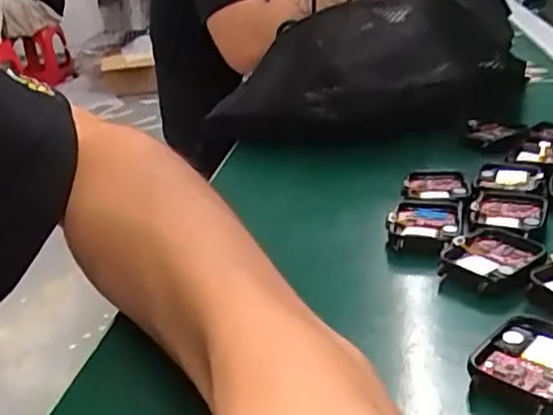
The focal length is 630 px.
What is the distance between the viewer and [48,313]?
169.2 cm

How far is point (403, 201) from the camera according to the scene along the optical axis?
36.4 cm

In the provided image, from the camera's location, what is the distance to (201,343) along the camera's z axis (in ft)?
0.642

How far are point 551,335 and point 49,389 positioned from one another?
4.713 feet

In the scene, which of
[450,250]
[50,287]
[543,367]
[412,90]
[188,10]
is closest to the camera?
[543,367]

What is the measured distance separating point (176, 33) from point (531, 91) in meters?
0.559

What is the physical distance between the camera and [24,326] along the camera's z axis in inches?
64.66

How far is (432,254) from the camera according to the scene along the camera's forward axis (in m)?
0.317

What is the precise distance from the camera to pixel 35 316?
5.522ft

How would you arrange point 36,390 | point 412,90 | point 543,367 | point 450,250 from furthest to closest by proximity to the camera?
1. point 36,390
2. point 412,90
3. point 450,250
4. point 543,367

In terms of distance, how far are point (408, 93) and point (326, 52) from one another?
3.66 inches

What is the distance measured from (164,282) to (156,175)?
8.1 cm

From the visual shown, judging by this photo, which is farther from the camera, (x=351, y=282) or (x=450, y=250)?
(x=351, y=282)

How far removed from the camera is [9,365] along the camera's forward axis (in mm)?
1517

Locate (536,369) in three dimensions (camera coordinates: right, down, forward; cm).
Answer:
(9.3, 5.8, 22.6)

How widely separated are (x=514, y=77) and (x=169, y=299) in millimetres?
347

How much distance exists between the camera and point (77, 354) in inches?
61.34

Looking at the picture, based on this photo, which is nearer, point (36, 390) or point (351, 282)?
point (351, 282)

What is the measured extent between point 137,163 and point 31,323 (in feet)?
4.934

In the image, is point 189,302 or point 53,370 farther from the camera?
point 53,370

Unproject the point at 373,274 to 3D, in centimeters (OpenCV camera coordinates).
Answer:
(4.9, 3.4, 31.9)

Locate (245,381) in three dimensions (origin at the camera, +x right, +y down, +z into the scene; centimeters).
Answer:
(-0.8, 4.7, 16.9)

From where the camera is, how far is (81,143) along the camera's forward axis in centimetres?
34.0
